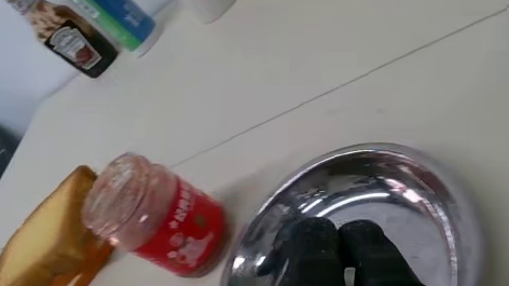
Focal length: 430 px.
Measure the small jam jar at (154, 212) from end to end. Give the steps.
True span ≈ 8.9 cm
Endpoints: (94, 185), (222, 244)
Span in the image = √((222 − 94)² + (244 − 185)²) = 141 px
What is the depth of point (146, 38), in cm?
60.7
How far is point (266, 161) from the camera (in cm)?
31.3
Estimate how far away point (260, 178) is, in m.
0.307
